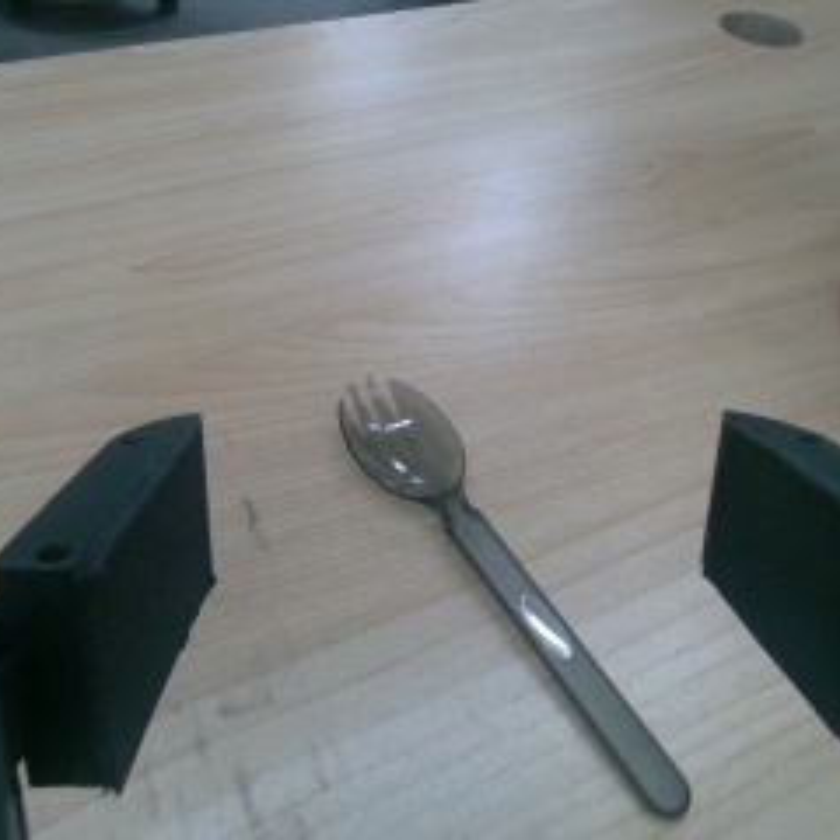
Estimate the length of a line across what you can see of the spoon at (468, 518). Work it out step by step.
Actual size: about 13.1 cm
Opposite edges: (356, 386), (666, 752)
Size in the image = sqrt((666 - 356)^2 + (752 - 386)^2) = 480 px
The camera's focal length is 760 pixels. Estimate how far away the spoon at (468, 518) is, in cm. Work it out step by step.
Depth = focal length * actual size / size in the image = 760 * 13.1 / 480 = 20.7 cm
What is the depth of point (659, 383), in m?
0.25
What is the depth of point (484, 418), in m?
0.24
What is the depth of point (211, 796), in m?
0.17
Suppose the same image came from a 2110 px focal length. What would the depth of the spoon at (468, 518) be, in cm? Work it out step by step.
Depth = focal length * actual size / size in the image = 2110 * 13.1 / 480 = 57.6 cm
